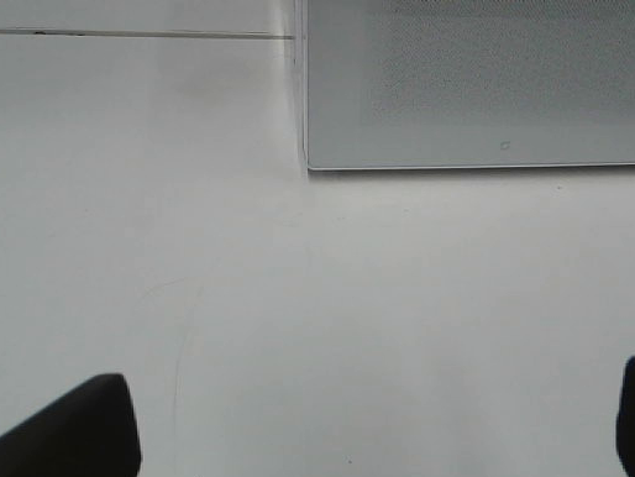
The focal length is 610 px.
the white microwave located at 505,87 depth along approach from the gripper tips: 41 cm
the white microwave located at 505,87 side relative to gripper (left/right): right
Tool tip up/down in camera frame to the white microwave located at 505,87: up
